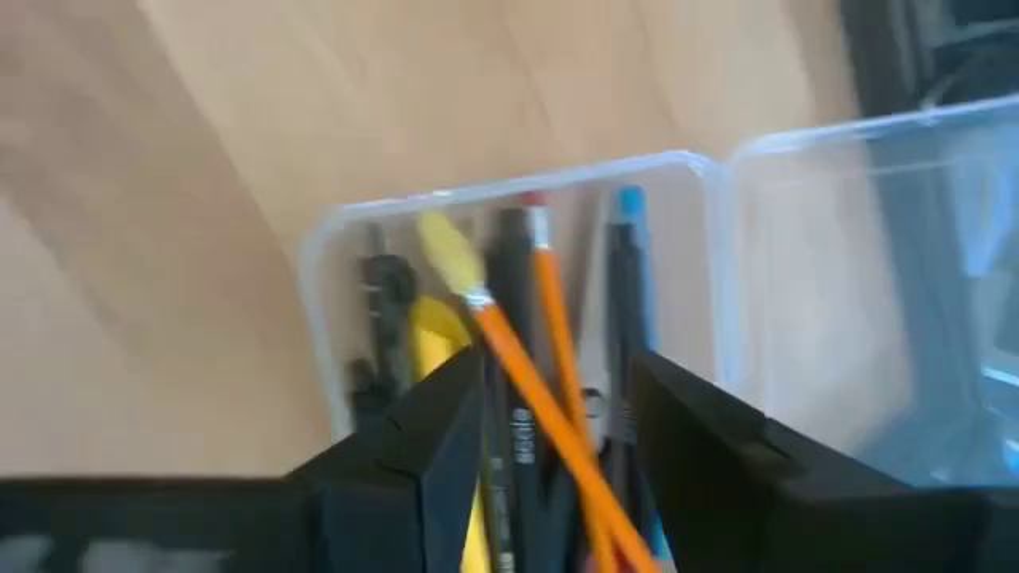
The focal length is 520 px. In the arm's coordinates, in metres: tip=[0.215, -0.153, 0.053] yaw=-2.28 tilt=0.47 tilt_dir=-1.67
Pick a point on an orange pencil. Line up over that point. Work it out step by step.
Orange pencil: at (554, 306)
Where the gripper would land: (471, 328)
Error right in the image ≈ 0.023 m
Error up in the image ≈ 0.007 m
Image right, in the arm's axes = (cos(yaw), sin(yaw)) = (cos(-2.28), sin(-2.28)) = (-0.651, -0.759)
Image up, in the arm's axes = (-sin(yaw), cos(yaw)) = (0.759, -0.651)
Move = error right × image right + error up × image up = 0.023 × (-0.651, -0.759) + 0.007 × (0.759, -0.651) = (-0.010, -0.022) m
Goal = tip + move = (0.215, -0.153) + (-0.010, -0.022) = (0.205, -0.175) m
Distance to move = √((-0.010)² + (-0.022)²) = 0.024 m
Already lined up (within 0.02 m)? 0.024 ≥ 0.02, so no
